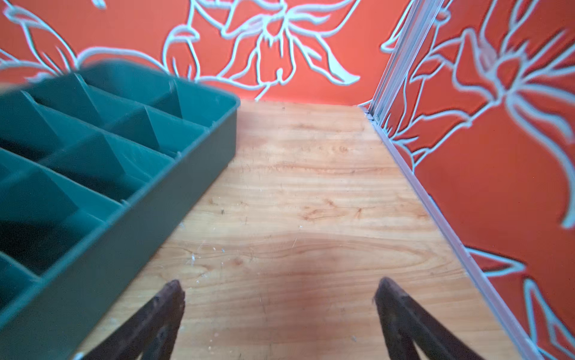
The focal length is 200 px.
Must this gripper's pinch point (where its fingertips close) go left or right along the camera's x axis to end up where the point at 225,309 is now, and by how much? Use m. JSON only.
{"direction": "left", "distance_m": 0.050}

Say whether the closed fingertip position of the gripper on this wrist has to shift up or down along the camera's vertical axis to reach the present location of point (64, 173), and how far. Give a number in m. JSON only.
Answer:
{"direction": "up", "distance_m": 0.051}

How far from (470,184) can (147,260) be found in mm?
438

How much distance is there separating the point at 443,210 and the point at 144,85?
530 millimetres

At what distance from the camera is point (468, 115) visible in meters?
0.309

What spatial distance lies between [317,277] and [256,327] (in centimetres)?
7.3

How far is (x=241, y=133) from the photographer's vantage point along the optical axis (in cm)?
36.2

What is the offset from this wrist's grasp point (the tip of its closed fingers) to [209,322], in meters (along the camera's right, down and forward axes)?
(-0.061, 0.070, 0.081)

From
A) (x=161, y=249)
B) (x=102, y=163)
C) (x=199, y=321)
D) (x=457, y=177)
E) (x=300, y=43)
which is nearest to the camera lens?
(x=199, y=321)

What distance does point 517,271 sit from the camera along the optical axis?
0.250 metres

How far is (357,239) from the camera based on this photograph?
24.5 centimetres

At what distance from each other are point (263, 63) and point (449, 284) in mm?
453

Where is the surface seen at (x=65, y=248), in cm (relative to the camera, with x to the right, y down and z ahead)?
(-22.0, 7.0, 20.5)

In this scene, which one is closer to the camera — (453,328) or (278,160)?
(453,328)

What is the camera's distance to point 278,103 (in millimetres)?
449

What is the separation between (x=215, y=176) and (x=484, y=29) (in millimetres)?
431

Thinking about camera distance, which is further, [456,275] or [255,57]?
[255,57]

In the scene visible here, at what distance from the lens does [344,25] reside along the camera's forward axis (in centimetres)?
39.7

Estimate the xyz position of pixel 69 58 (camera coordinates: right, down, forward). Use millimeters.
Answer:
(-415, -214, 395)

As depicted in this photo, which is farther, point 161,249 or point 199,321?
point 161,249

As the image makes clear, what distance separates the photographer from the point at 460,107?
1.053 feet

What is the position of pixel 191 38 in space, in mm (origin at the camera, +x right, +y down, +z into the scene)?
(-173, -246, 390)

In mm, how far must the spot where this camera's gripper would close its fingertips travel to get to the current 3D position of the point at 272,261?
128

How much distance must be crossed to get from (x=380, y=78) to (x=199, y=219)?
48.0cm

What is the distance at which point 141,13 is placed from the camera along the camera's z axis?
358mm

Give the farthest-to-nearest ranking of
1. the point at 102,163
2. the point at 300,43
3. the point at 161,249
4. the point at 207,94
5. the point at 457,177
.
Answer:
1. the point at 300,43
2. the point at 457,177
3. the point at 207,94
4. the point at 102,163
5. the point at 161,249

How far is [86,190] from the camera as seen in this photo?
0.573ft
